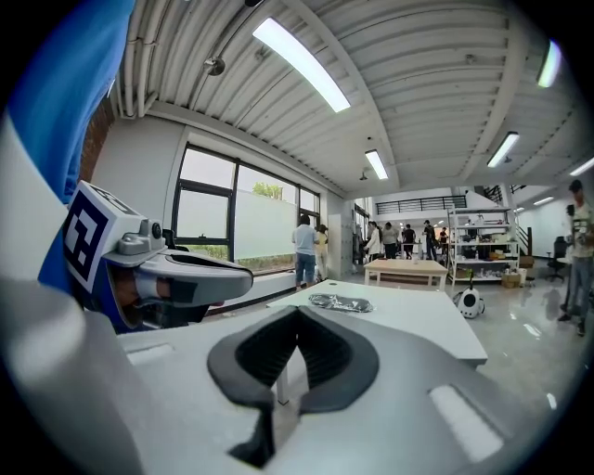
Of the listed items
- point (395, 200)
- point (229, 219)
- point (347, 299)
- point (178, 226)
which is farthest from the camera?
point (395, 200)

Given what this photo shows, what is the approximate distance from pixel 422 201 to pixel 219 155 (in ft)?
19.94

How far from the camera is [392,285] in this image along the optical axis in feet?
9.72

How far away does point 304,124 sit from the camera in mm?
1839

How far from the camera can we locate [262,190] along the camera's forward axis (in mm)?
2761

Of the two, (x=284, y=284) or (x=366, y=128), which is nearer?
(x=366, y=128)

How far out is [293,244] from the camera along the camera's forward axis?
3.39 metres

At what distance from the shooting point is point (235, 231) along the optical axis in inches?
91.65

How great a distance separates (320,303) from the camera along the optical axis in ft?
1.95

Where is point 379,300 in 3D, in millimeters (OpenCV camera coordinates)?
(421, 334, 634)

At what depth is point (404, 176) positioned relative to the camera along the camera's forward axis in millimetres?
3156

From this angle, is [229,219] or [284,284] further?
[284,284]

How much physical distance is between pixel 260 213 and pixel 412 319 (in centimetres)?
271.1

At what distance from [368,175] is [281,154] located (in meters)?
2.40

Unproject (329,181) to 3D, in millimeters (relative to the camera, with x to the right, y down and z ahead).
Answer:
(924, -1624, 3901)

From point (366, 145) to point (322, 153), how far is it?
0.88 meters

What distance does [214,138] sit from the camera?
5.454ft

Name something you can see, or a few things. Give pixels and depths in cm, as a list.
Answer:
- bag (341,303): 57.8 cm
